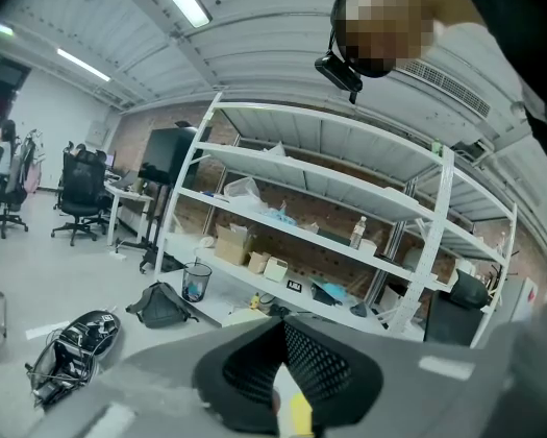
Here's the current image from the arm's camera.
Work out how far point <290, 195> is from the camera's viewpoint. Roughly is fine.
Its depth is about 160 centimetres.
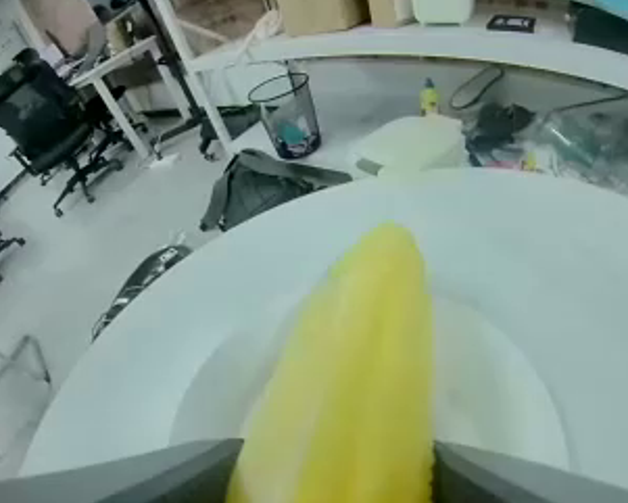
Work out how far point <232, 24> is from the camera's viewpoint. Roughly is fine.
Its depth is about 166 centimetres.
